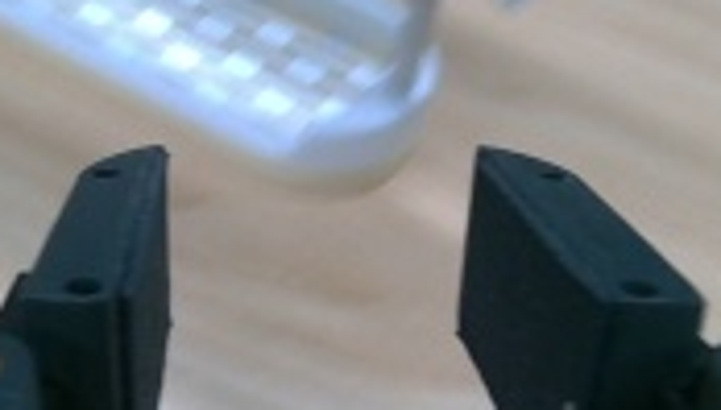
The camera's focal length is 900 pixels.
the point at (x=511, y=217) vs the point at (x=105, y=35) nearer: point at (x=511, y=217)
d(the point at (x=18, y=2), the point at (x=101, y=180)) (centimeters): 18.4
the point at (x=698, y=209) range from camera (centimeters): 27.2
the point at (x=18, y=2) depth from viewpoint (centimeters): 25.5
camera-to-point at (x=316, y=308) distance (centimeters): 21.9
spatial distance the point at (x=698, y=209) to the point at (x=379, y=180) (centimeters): 9.4
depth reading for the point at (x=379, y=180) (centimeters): 25.0
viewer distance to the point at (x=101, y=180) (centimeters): 9.6
